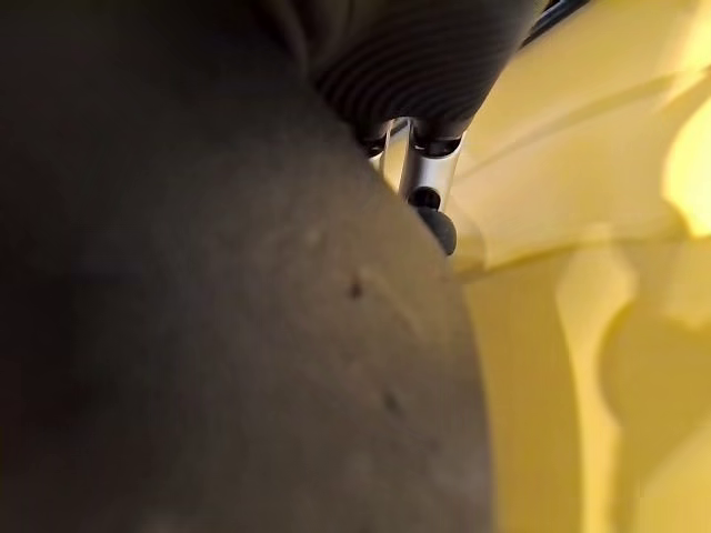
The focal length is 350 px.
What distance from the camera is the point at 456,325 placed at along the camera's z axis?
0.233 ft

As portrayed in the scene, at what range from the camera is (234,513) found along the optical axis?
0.125 ft

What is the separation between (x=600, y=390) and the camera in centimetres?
14.4

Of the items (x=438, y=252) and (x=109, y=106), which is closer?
(x=109, y=106)

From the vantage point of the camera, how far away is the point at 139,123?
0.04 metres

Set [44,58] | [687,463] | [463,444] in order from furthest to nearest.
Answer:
1. [687,463]
2. [463,444]
3. [44,58]

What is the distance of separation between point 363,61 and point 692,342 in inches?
6.28

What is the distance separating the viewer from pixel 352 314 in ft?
0.18

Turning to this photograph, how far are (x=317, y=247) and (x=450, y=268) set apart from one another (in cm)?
3.8

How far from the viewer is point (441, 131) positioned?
0.09 m

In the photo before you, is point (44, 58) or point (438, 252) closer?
point (44, 58)

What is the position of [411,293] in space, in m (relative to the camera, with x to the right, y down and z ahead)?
(0.014, 0.002, 0.065)

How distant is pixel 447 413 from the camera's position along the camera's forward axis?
0.197 feet

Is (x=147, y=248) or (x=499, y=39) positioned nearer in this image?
(x=147, y=248)

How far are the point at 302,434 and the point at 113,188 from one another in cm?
3.9

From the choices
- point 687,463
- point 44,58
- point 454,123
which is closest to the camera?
point 44,58

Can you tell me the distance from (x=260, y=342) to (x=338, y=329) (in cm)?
1.3

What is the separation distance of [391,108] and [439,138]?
0.02 meters

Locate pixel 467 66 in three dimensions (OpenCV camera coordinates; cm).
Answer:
(2.5, -4.2, 6.8)

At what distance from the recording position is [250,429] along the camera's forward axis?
4.3 centimetres

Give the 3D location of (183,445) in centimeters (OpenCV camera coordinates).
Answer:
(-1.7, 1.8, 3.9)

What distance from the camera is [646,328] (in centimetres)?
14.2

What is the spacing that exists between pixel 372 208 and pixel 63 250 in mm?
47
